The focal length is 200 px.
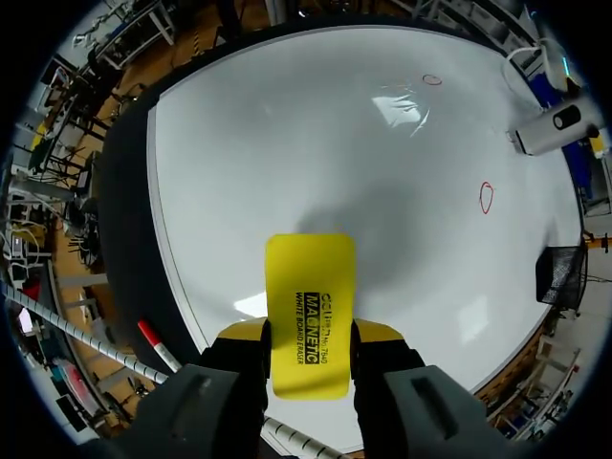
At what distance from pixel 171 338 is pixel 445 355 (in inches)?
12.26

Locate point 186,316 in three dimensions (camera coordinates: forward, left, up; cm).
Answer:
(16.8, 12.9, -8.5)

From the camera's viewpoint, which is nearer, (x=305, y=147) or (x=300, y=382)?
(x=300, y=382)

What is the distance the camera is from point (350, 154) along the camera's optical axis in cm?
17.0

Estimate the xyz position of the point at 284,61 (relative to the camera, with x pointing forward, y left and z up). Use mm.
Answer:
(181, 33, 215)

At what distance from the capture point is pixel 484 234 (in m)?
0.159

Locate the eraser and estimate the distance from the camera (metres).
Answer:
[311, 297], 0.093 metres

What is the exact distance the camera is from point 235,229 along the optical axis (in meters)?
0.170

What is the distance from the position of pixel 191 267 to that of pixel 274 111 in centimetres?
17.6

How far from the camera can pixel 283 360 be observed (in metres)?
0.090

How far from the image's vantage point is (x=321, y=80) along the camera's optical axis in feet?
0.580

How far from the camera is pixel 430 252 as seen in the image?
162mm

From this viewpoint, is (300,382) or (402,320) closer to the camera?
(300,382)

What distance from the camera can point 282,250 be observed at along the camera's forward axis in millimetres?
96

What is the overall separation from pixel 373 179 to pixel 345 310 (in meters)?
0.120

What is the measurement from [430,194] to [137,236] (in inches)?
12.95

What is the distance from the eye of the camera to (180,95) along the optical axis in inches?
7.35

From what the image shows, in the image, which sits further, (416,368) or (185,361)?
(185,361)
